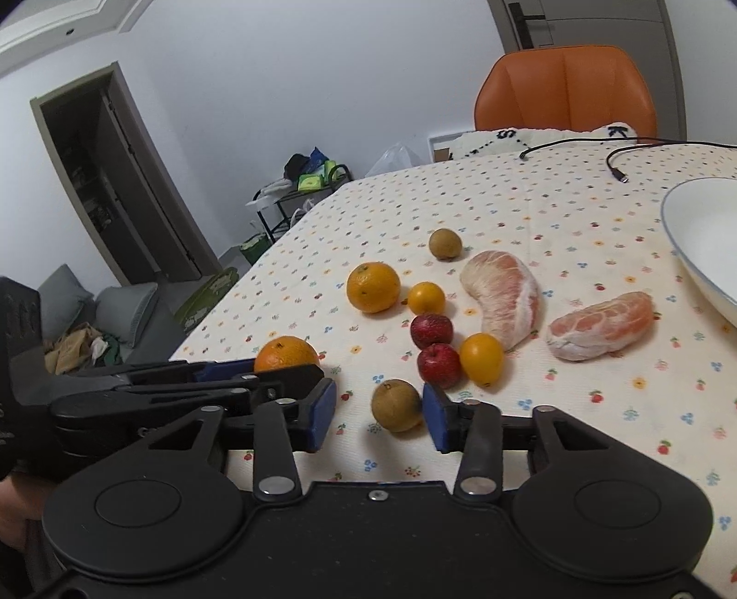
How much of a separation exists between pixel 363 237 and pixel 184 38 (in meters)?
2.42

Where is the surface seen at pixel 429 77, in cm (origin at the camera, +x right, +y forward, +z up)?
(24.4, 140.4, 110.5)

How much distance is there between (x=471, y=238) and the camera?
29.9 cm

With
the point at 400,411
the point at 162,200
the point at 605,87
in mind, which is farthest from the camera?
the point at 162,200

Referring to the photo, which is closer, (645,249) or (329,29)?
(645,249)

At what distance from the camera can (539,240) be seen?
0.26 meters

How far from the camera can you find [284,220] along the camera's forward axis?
214.5cm

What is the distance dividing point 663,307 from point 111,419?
0.932 ft

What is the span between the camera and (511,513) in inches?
1.91

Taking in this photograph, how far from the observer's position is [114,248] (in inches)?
107.67

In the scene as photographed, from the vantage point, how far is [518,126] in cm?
74.5

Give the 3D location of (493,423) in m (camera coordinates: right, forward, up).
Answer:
(0.030, 0.082, -0.031)

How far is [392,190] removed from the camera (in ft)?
1.56

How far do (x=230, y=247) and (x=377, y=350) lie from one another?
9.298 feet

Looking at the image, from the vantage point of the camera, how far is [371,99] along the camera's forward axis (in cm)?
157.3

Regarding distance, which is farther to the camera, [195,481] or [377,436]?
[377,436]

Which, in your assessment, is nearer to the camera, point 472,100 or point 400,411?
point 400,411

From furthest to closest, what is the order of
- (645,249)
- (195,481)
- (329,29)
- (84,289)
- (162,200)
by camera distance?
(162,200) > (84,289) > (329,29) > (645,249) > (195,481)

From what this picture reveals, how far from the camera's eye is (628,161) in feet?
1.07

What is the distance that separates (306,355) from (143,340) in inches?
57.16

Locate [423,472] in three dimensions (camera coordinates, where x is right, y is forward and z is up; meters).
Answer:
(0.021, 0.149, -0.080)

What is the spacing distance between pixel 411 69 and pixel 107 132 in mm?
2445

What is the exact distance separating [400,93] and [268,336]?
1.65 metres
